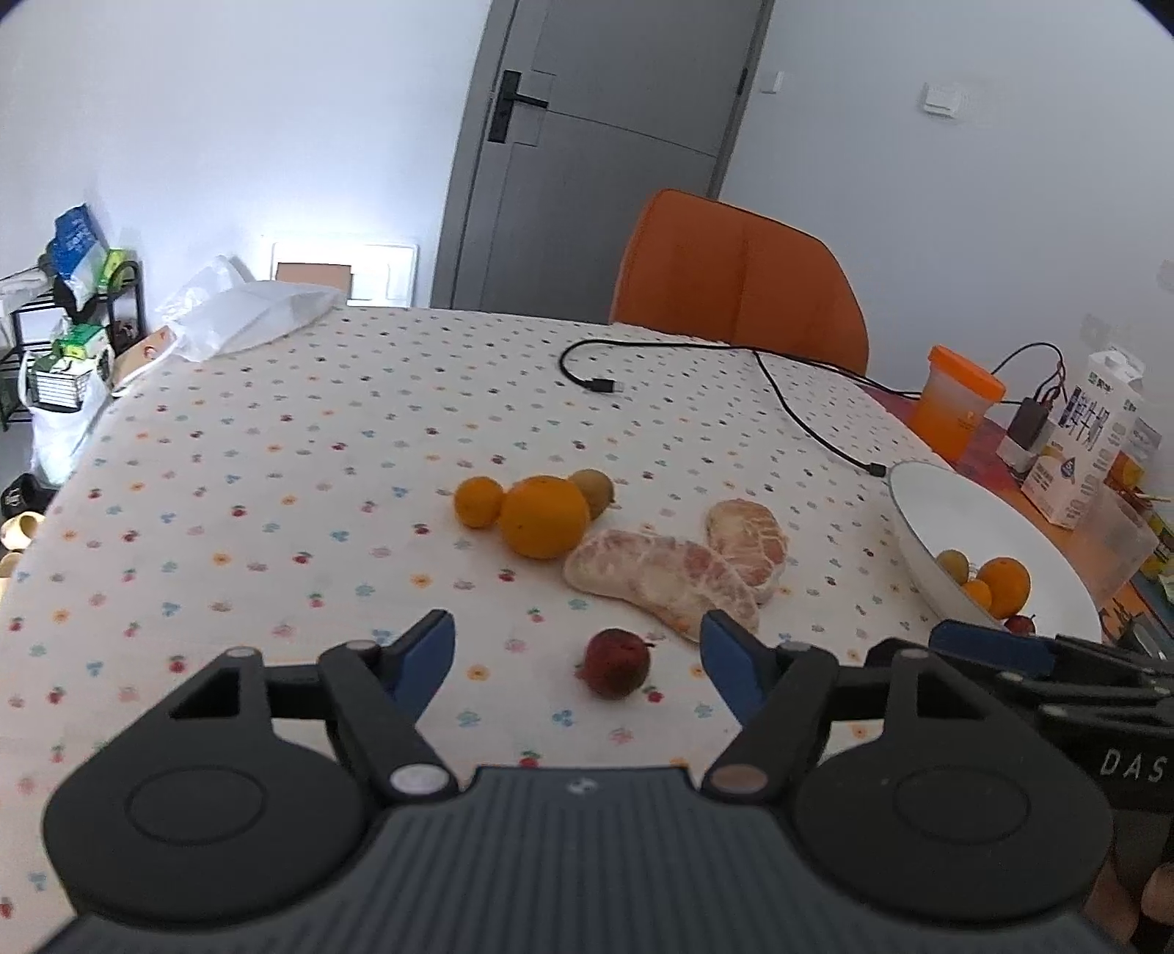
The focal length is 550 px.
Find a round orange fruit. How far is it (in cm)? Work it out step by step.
Location: (544, 521)
Opposite edges: (501, 509), (587, 525)
Span in the image = sqrt((587 - 501)**2 + (525 - 509)**2) = 87 px
Real span ~ 3.8 cm
Distance = focal length * real span / span in the image = 550 * 3.8 / 87 = 24.0 cm
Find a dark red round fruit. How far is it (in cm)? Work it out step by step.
Location: (617, 660)
Opposite edges: (584, 655), (647, 673)
Span in the image = sqrt((647 - 584)**2 + (673 - 655)**2) = 66 px
Real span ~ 2.4 cm
Distance = focal length * real span / span in the image = 550 * 2.4 / 66 = 20.0 cm
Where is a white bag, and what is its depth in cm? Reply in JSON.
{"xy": [246, 316], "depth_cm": 33.1}
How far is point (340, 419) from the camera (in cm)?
30.2
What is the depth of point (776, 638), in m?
0.240
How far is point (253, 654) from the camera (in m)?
0.085
